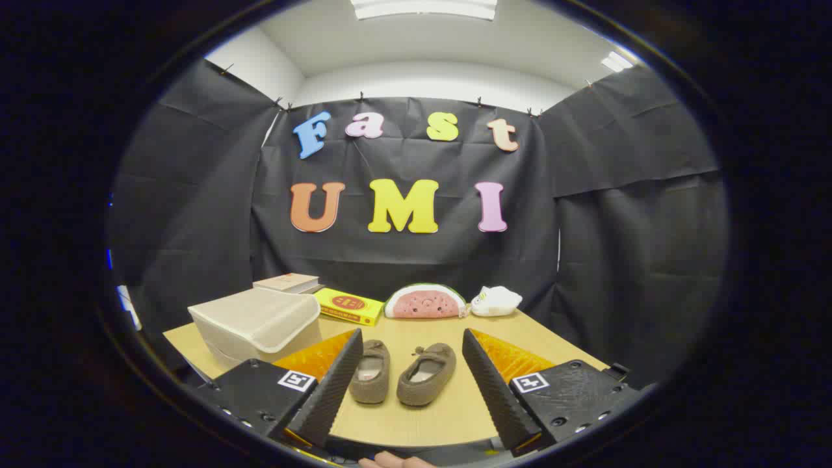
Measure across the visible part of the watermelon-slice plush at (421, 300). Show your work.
Actual span ≈ 28.8 cm
Edges: (387, 300), (464, 300)
Span in pixels = 464 - 387 = 77 px
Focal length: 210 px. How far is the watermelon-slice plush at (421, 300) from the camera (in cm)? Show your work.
Depth = focal length × actual span / span in pixels = 210 × 28.8 / 77 = 78.5 cm
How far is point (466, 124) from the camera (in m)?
1.120
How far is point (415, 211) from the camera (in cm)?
109.1
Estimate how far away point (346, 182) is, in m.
1.090
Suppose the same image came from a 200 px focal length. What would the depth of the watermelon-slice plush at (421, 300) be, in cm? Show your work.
Depth = focal length × actual span / span in pixels = 200 × 28.8 / 77 = 74.8 cm
